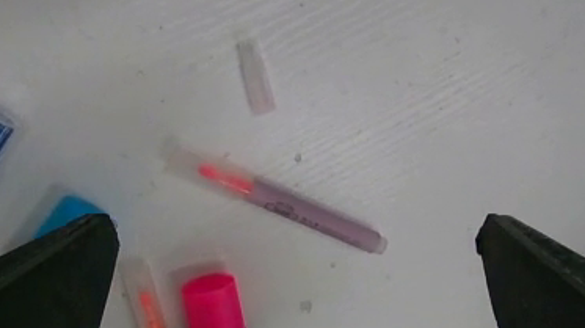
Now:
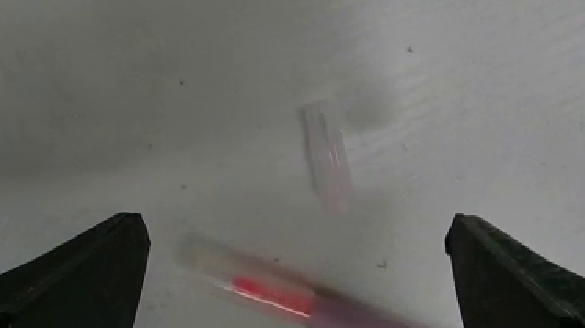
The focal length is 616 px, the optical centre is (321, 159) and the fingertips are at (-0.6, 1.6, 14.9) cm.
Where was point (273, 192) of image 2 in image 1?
[222, 104]
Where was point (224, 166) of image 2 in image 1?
[189, 85]
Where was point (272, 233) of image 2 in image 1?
[222, 135]
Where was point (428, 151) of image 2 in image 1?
[321, 74]
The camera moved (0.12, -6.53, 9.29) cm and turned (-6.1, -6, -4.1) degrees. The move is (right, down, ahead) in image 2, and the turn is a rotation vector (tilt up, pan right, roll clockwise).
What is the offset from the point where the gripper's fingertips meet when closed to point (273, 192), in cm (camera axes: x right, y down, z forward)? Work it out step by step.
Match in image 1: (222, 104)
Lens distortion: small
With the camera's turn undone = (222, 104) rotated by (6.1, 6, 4.1) degrees = (293, 33)
Disparity in y = 33 - 192 = -159 px
Pixels from centre = 33 - 159 = -126 px
Depth = (focal length * move down - pixels from centre * move ahead) / disparity = (616 * (-6.53) - (-126) * 9.29) / (-159) = (-4022.48 - (-1170.54)) / (-159) = -2851.94 / (-159) = 17.9 cm
Right of the camera = (x - centre x) * depth / focal length = (273 - 321) * 17.9 / 616 = -1.4 cm
Down from the camera = (y - centre y) * depth / focal length = (192 - 159) * 17.9 / 616 = 1.0 cm
Offset = (right, down, depth) - fingertips = (-1.4, 1.0, 17.9) - (-0.6, 1.6, 14.9) = (-0.8, -0.6, 3.0) cm
Would the fingertips close on that exact spot? no
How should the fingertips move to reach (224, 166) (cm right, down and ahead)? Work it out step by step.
Match in image 1: (189, 85)
Lens distortion: small
With the camera's turn undone = (189, 85) rotated by (6.1, 6, 4.1) degrees = (261, 12)
Disparity in y = 12 - 166 = -154 px
Pixels from centre = 12 - 159 = -147 px
Depth = (focal length * move down - pixels from centre * move ahead) / disparity = (616 * (-6.53) - (-147) * 9.29) / (-154) = (-4022.48 - (-1365.63)) / (-154) = -2656.85 / (-154) = 17.3 cm
Right of the camera = (x - centre x) * depth / focal length = (224 - 321) * 17.3 / 616 = -2.7 cm
Down from the camera = (y - centre y) * depth / focal length = (166 - 159) * 17.3 / 616 = 0.2 cm
Offset = (right, down, depth) - fingertips = (-2.7, 0.2, 17.3) - (-0.6, 1.6, 14.9) = (-2.1, -1.4, 2.4) cm
Would the fingertips close on that exact spot? no
